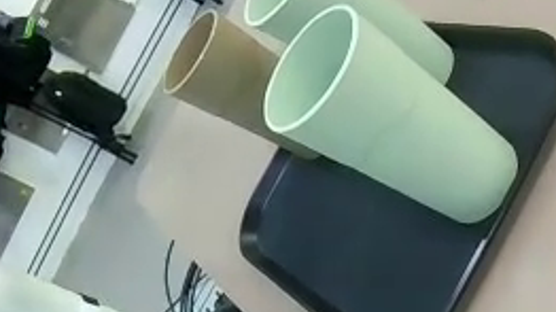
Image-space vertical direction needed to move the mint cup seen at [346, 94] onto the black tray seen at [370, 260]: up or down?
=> down
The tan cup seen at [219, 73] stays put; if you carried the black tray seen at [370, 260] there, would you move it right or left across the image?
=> left
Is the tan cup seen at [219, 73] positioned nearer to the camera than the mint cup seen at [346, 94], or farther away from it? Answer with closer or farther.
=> farther
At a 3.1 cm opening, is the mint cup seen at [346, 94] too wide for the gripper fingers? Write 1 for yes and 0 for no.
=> 1
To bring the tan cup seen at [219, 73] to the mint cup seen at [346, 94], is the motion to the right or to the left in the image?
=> right
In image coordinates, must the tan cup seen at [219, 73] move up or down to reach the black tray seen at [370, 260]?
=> down
